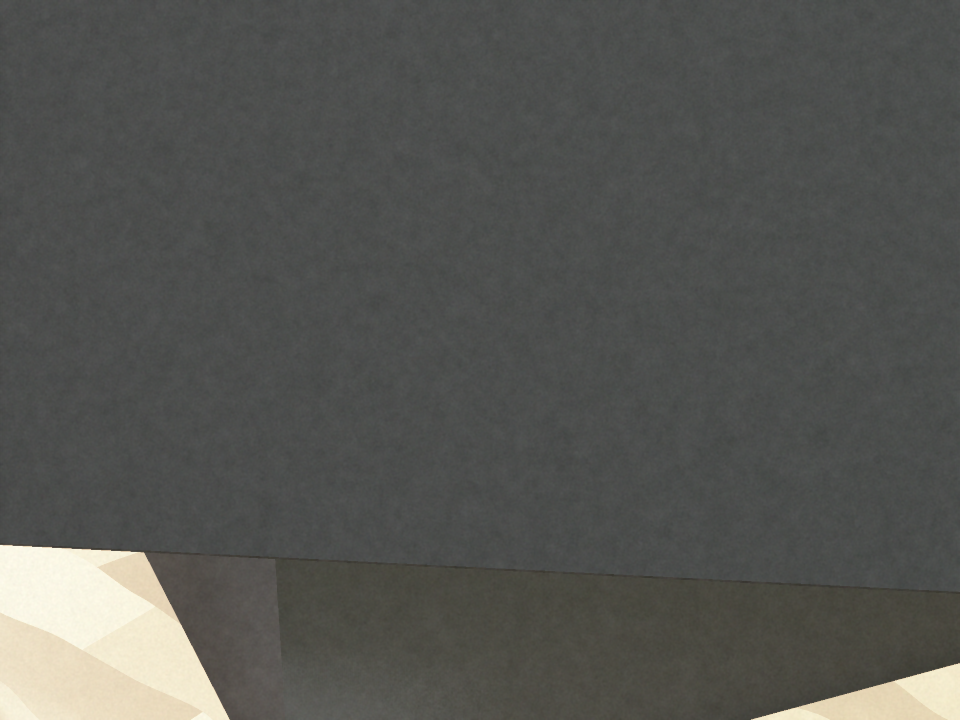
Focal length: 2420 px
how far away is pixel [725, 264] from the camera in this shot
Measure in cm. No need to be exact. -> 27 centimetres
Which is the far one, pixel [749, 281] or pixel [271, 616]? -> pixel [271, 616]
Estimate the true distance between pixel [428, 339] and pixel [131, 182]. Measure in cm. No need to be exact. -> 4 centimetres
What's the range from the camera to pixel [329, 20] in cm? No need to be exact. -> 26 centimetres
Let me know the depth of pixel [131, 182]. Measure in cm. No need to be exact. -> 28 centimetres
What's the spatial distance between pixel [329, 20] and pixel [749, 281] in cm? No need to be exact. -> 6 centimetres
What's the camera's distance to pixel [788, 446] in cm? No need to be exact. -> 28 centimetres
